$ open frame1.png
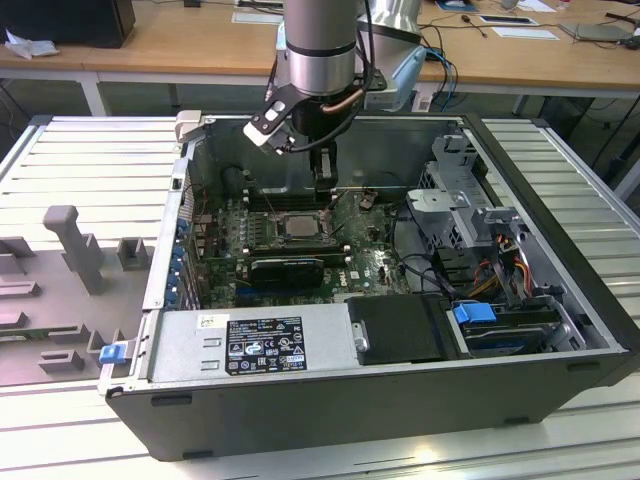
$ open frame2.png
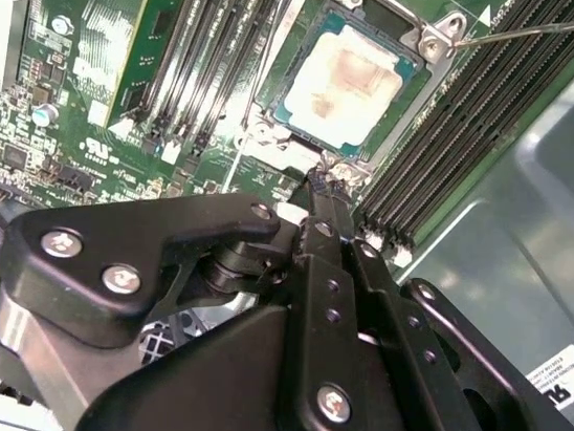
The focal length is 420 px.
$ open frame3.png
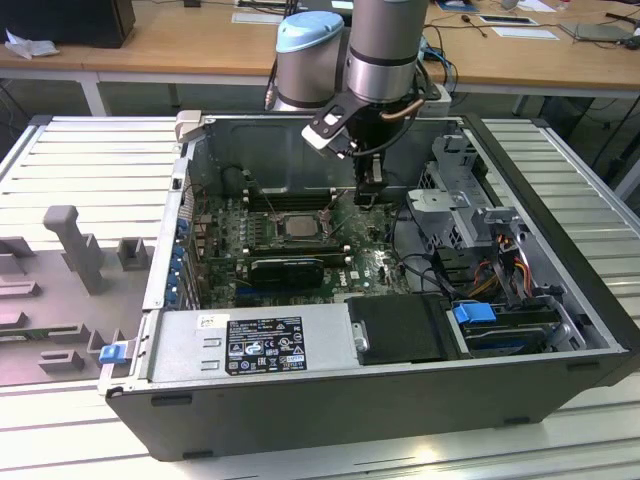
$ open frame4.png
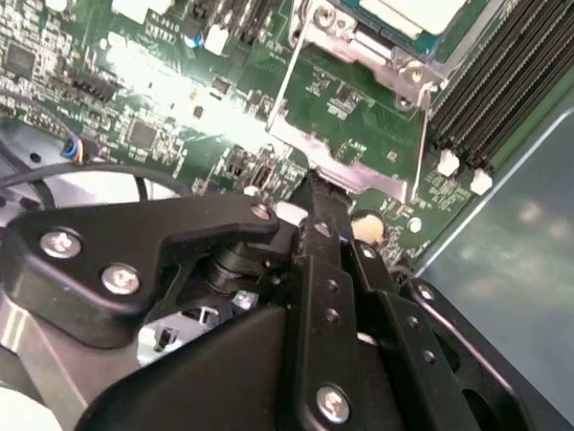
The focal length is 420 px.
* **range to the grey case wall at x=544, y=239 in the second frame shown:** 170 millimetres
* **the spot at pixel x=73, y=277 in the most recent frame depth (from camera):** 65 millimetres
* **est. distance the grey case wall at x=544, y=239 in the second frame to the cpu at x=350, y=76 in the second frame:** 107 millimetres
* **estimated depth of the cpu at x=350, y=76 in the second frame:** 184 millimetres
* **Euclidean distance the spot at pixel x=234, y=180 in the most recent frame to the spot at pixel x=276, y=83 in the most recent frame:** 54 millimetres
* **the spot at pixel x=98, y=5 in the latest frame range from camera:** 171 millimetres
